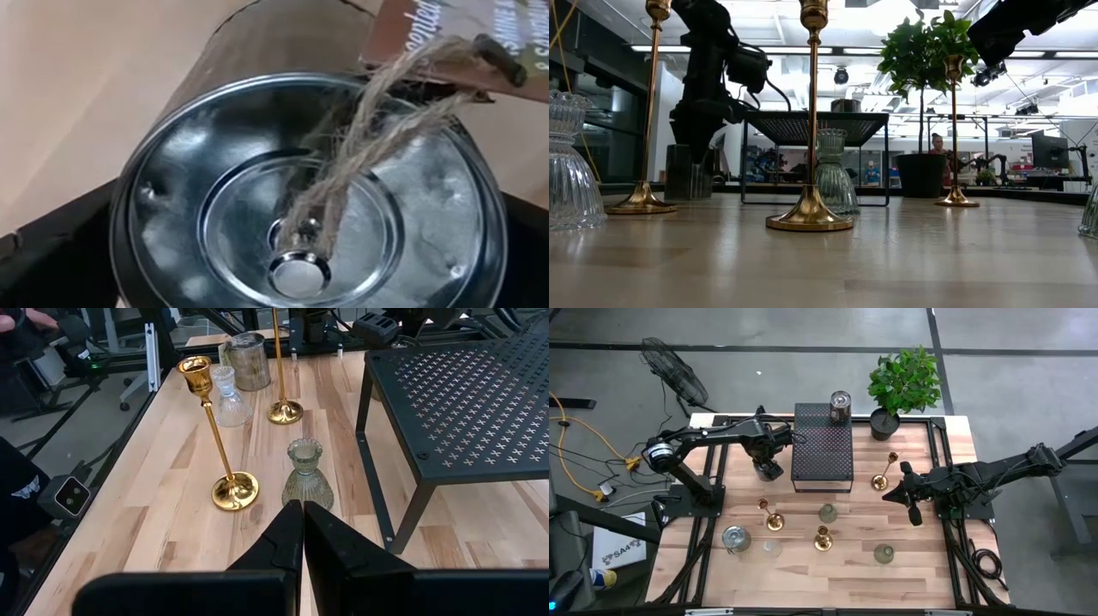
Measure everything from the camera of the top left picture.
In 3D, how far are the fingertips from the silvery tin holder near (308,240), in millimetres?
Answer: That's about 27 mm.
